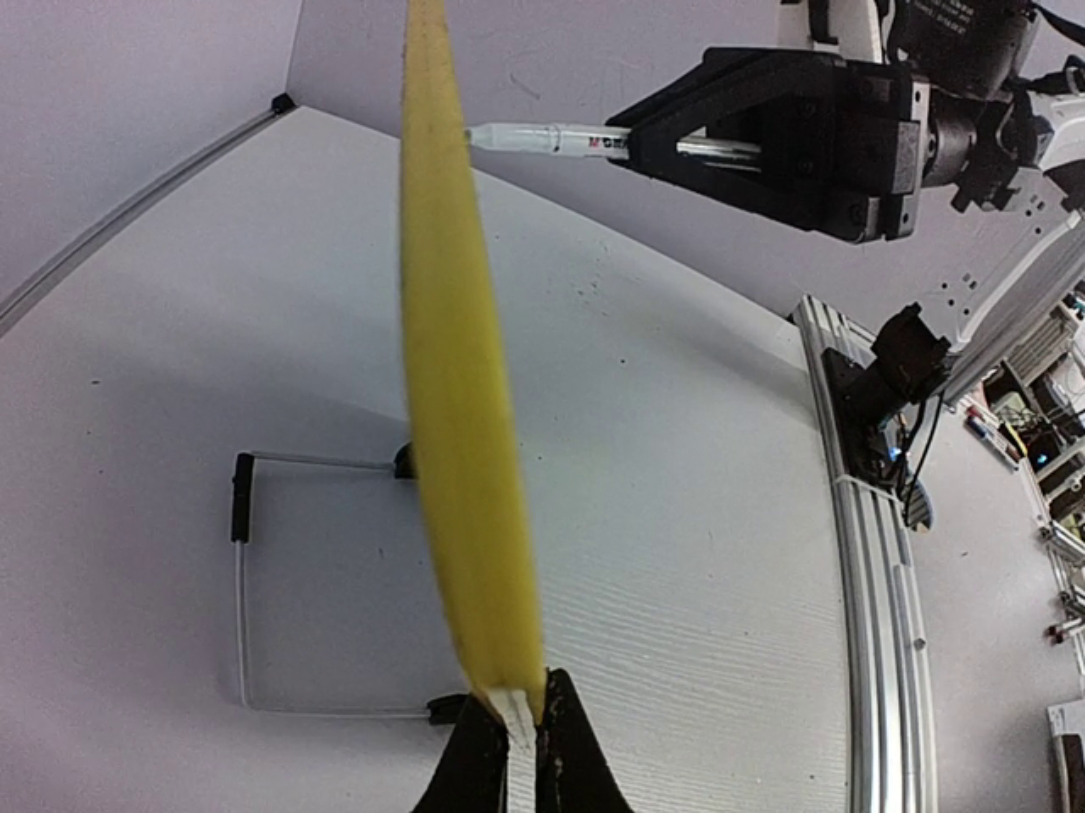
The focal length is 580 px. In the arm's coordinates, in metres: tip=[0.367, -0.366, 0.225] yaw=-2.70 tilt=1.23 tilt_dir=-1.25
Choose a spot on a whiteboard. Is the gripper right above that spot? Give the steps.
Whiteboard: at (231, 326)
Going straight down, the gripper lands at: (388, 779)
Offset right in the image: about -0.163 m
Offset up in the image: about 0.276 m
Image right, in the arm's axes = (cos(yaw), sin(yaw)) = (cos(-2.70), sin(-2.70)) = (-0.904, -0.427)
Image up, in the arm's axes = (-sin(yaw), cos(yaw)) = (0.427, -0.904)
Move = offset right * image right + offset up * image up = -0.163 * (-0.904, -0.427) + 0.276 * (0.427, -0.904) = (0.265, -0.180) m
New position = tip + move = (0.367, -0.366) + (0.265, -0.180) = (0.632, -0.546) m
Length of the move = sqrt(0.265^2 + (-0.180)^2) = 0.320 m
Lined up (within 0.02 m)? 0.320 >= 0.02, so no
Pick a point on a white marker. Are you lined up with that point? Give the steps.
White marker: at (548, 139)
Going straight down, the gripper lands at: (388, 779)
Offset right in the image: about -0.009 m, ignoring height (the point only appears right of the landing spot because of the viewpoint)
Offset up in the image: about 0.133 m
Image right, in the arm's axes = (cos(yaw), sin(yaw)) = (cos(-2.70), sin(-2.70)) = (-0.904, -0.427)
Image up, in the arm's axes = (-sin(yaw), cos(yaw)) = (0.427, -0.904)
Move = offset right * image right + offset up * image up = -0.009 * (-0.904, -0.427) + 0.133 * (0.427, -0.904) = (0.065, -0.116) m
New position = tip + move = (0.367, -0.366) + (0.065, -0.116) = (0.432, -0.482) m
Length of the move = sqrt(0.065^2 + (-0.116)^2) = 0.133 m
Lined up (within 0.02 m)? 0.133 >= 0.02, so no
